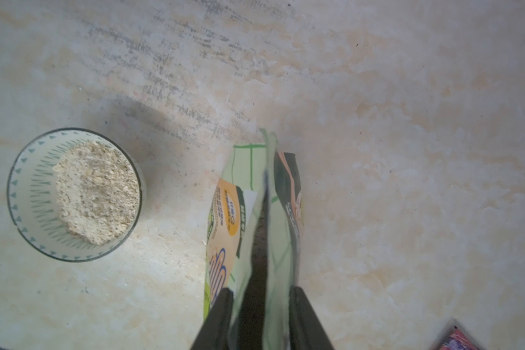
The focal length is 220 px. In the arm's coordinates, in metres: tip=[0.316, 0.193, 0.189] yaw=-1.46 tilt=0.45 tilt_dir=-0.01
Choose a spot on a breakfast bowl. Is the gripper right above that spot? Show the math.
Breakfast bowl: pixel (29, 196)
Going straight down, the gripper lands at: (259, 207)
Gap right in the picture ≈ -0.216 m
Gap up in the picture ≈ 0.021 m
Picture right, in the arm's axes = (cos(yaw), sin(yaw)) = (cos(-1.46), sin(-1.46)) = (0.111, -0.994)
Picture up, in the arm's axes = (-sin(yaw), cos(yaw)) = (0.994, 0.111)
Move = gap right × picture right + gap up × picture up = -0.216 × (0.111, -0.994) + 0.021 × (0.994, 0.111) = (-0.003, 0.217) m
Target = tip + move = (0.316, 0.193) + (-0.003, 0.217) = (0.313, 0.410) m
Length of the move = √((-0.003)² + 0.217²) = 0.217 m
Lined up (within 0.02 m)? 0.217 ≥ 0.02, so no
